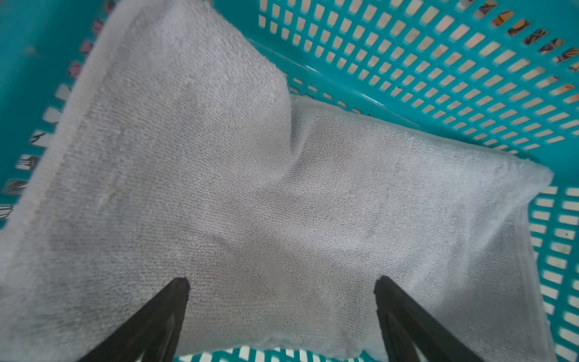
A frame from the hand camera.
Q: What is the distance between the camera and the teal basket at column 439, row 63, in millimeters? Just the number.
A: 138
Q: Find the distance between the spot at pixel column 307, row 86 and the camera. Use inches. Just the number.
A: 7.3
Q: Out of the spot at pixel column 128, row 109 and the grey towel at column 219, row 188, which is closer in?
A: spot at pixel column 128, row 109
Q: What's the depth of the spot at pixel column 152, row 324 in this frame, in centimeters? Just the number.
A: 7.1
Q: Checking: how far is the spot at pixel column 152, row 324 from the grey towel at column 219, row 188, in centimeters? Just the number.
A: 7.6
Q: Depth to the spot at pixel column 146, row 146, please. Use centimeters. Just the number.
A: 10.2
